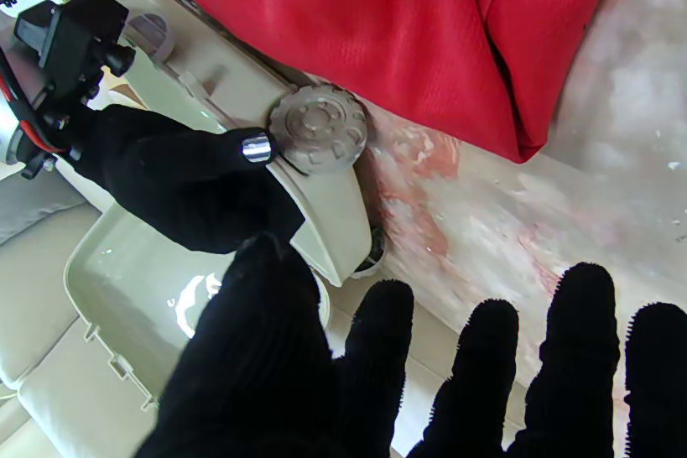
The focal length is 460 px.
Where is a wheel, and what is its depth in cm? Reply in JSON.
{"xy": [320, 127], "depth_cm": 26.9}
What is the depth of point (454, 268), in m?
0.348
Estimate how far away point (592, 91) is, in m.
0.154
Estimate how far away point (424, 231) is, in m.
0.337
